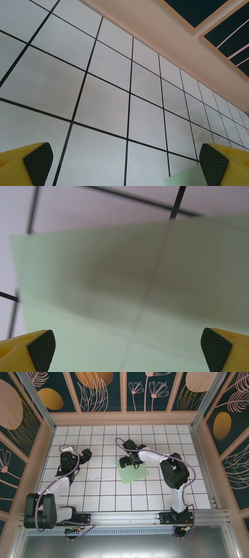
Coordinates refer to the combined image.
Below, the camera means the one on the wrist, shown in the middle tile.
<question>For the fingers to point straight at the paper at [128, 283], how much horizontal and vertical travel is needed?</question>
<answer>right 0.1 centimeters and up 2.0 centimeters</answer>
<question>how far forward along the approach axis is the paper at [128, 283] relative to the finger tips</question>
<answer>3.4 centimeters</answer>
